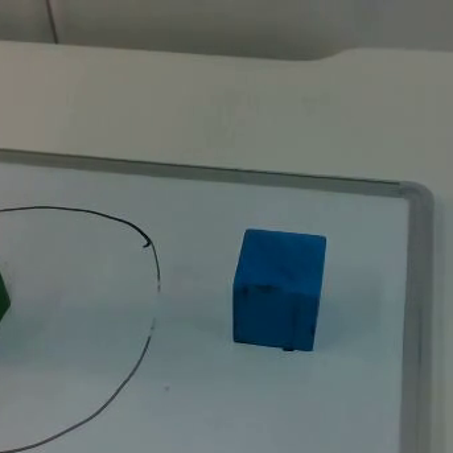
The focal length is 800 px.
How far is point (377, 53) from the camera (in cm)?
72.1
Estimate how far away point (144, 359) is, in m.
0.48
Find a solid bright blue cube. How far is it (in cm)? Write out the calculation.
Position in the image: (281, 289)
Endpoints: (268, 347), (285, 233)
Apparent size = sqrt((285 - 268)^2 + (347 - 233)^2) = 115 px
Actual size: about 6.9 cm
Depth = focal length * actual size / apparent size = 800 * 6.9 / 115 = 48.0 cm
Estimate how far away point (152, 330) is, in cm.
50.0
